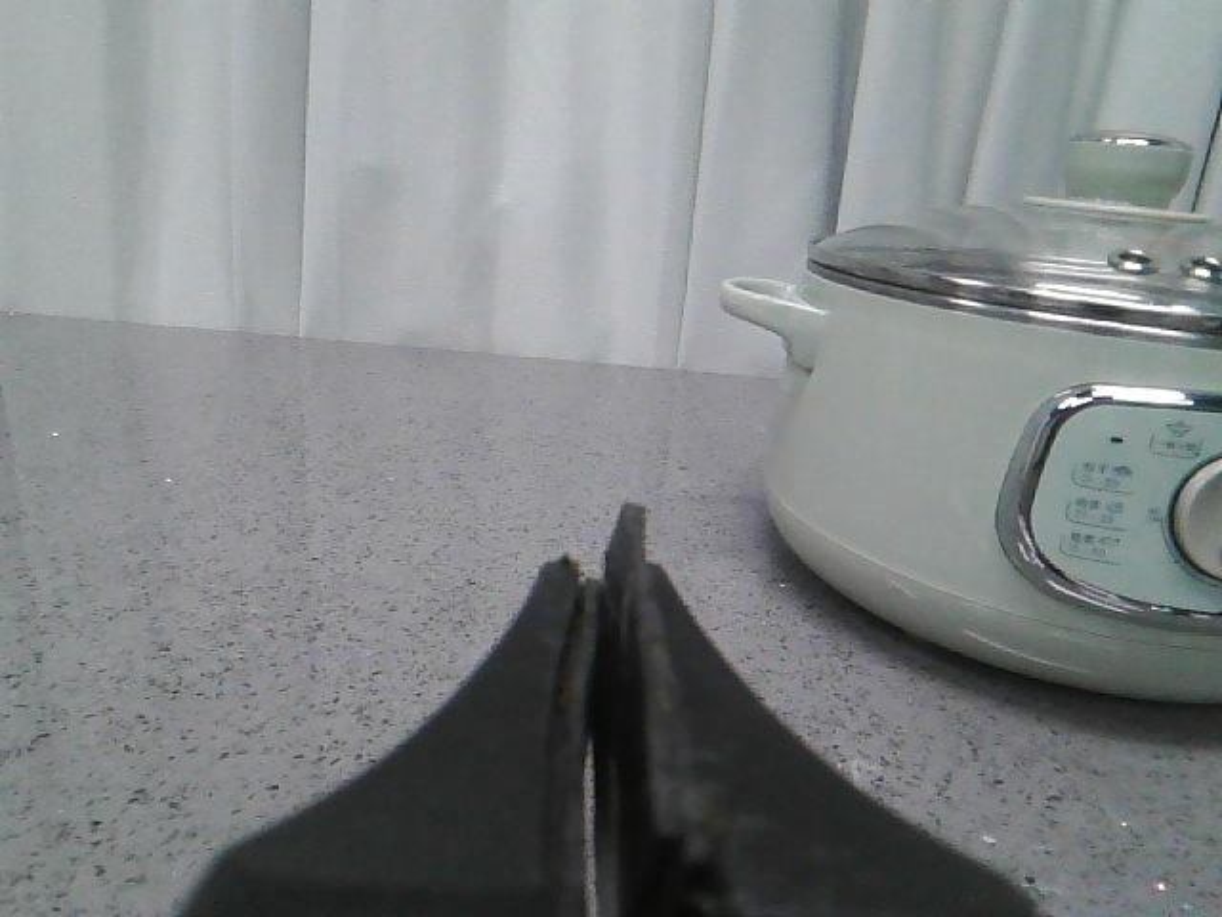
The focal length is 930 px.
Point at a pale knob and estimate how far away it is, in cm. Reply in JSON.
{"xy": [1127, 167], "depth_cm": 36.5}
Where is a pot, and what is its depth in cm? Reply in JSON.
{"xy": [1014, 459], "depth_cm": 30.3}
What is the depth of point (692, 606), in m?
0.38
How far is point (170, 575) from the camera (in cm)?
36.5
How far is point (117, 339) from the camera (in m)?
0.74
